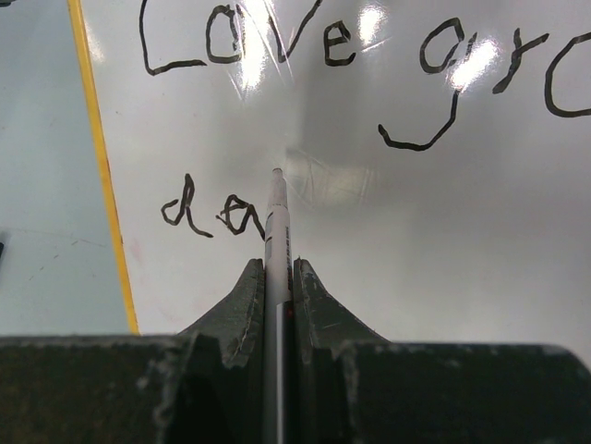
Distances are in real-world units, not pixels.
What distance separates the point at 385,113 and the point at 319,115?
0.033 metres

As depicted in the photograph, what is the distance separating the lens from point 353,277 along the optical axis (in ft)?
0.808

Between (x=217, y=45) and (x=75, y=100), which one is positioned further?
(x=75, y=100)

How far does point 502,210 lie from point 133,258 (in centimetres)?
22.1

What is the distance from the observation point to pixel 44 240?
1.129 ft

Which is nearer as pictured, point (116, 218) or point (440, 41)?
point (440, 41)

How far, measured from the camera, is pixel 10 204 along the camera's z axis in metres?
0.354

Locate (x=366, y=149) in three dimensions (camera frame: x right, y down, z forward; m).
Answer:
(0.036, -0.037, 0.206)

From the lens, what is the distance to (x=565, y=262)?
231 millimetres

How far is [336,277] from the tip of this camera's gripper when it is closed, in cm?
10.5

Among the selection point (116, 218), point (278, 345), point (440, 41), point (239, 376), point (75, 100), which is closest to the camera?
point (239, 376)

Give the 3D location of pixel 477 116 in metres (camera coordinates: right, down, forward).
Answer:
(0.088, -0.051, 0.194)

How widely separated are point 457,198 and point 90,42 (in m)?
0.203

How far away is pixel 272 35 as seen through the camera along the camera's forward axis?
0.602ft

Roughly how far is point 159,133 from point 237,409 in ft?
0.588

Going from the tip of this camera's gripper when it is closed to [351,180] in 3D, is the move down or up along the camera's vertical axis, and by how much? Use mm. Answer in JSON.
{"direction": "up", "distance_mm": 40}

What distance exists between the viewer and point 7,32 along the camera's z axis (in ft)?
1.346

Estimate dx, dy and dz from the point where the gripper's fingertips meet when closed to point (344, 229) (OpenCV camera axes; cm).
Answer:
(3.3, -1.3, 8.1)

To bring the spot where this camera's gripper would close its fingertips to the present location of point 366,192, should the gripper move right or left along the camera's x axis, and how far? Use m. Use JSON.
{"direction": "right", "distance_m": 0.043}

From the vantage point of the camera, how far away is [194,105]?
0.660ft

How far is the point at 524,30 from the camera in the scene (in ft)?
0.575

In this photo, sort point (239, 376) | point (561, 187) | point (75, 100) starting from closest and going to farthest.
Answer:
point (239, 376) → point (561, 187) → point (75, 100)

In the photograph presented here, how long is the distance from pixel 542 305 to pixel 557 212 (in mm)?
66

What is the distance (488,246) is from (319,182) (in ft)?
0.340

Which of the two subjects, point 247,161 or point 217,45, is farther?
point 247,161

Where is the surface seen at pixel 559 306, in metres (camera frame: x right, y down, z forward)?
(0.162, 0.052, 0.247)

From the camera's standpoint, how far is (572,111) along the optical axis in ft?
0.623
